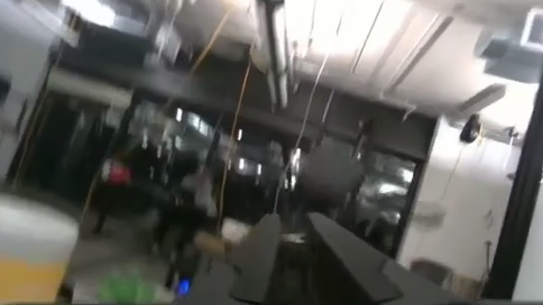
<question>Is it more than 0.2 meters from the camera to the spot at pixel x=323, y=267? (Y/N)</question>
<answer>N</answer>
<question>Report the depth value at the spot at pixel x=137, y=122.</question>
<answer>Judging by eye, the spot at pixel x=137, y=122 is 4.58 meters from the camera.</answer>
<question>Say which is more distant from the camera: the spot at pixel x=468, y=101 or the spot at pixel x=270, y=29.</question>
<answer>Between the spot at pixel x=468, y=101 and the spot at pixel x=270, y=29, the greater distance from the camera belongs to the spot at pixel x=468, y=101.</answer>
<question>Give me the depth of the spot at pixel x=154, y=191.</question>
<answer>The range from the camera to the spot at pixel x=154, y=191 is 4.46 meters.</answer>
